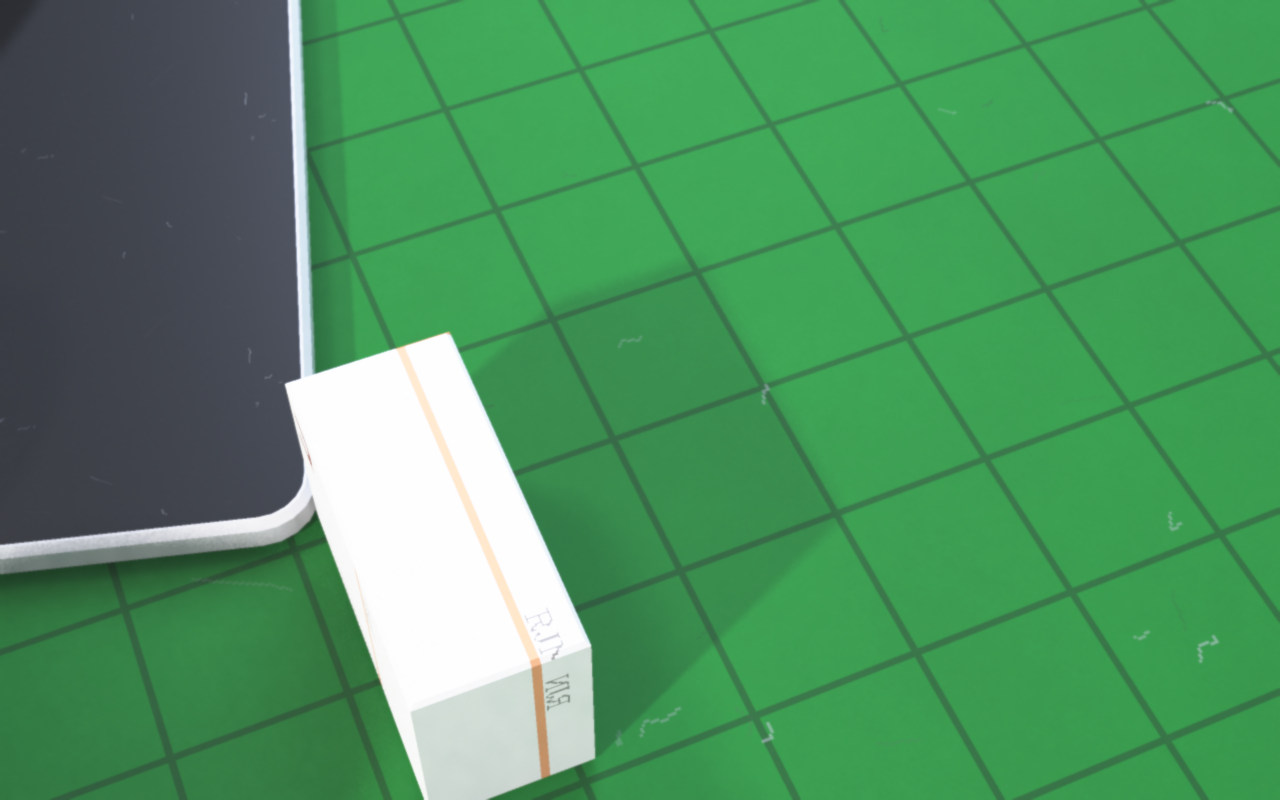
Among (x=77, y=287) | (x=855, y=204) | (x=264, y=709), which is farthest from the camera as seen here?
(x=855, y=204)

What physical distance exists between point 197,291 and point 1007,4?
0.643 ft

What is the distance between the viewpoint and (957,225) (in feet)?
1.316

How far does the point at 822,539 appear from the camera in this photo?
0.355 metres

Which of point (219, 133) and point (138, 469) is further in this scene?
point (219, 133)

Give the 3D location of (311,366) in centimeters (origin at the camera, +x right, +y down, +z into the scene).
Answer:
(-6.4, -0.6, 37.0)

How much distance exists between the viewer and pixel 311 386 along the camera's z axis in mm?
324

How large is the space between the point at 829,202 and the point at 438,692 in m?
0.160

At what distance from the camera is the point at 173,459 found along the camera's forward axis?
35.6 centimetres

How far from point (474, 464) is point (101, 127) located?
143 millimetres

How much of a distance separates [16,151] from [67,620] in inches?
4.39

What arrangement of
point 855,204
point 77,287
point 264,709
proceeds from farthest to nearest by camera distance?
point 855,204 → point 77,287 → point 264,709

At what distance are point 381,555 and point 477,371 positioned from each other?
0.263 ft

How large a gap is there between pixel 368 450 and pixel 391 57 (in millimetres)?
142

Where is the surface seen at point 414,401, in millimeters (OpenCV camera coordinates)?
(-38, 0, 322)

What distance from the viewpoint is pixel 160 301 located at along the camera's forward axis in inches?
14.87

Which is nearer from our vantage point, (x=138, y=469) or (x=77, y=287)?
(x=138, y=469)

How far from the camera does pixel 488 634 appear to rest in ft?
0.972

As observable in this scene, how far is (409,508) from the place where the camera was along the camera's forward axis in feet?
1.016

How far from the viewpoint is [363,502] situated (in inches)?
12.22

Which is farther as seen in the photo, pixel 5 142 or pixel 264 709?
pixel 5 142

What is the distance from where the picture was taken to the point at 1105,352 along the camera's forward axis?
0.381m

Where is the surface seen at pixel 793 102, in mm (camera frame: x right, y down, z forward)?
(34, -66, 422)
